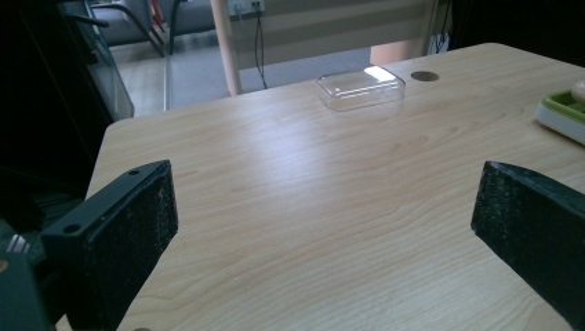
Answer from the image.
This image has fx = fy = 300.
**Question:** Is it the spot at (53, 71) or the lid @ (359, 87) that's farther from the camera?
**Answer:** the spot at (53, 71)

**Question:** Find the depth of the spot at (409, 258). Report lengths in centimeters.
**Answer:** ~25 cm

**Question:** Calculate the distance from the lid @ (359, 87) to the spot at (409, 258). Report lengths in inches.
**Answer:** ~12 in

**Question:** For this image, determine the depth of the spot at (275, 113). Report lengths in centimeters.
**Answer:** ~47 cm

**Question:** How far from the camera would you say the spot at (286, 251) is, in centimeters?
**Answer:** ~27 cm

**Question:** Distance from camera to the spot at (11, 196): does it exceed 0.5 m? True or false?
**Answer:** true

